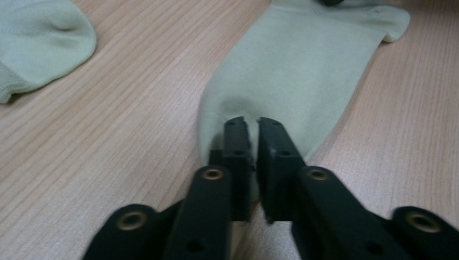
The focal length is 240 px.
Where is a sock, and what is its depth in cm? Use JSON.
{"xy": [287, 75], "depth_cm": 12.7}
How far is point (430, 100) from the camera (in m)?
0.137
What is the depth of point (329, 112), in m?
0.127
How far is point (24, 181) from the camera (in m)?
0.103
